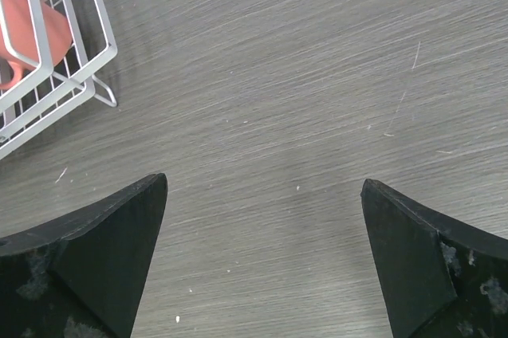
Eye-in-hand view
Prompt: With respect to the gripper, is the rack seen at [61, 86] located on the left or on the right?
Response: left

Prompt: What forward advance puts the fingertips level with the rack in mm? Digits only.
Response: 203

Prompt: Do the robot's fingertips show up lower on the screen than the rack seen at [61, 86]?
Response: yes

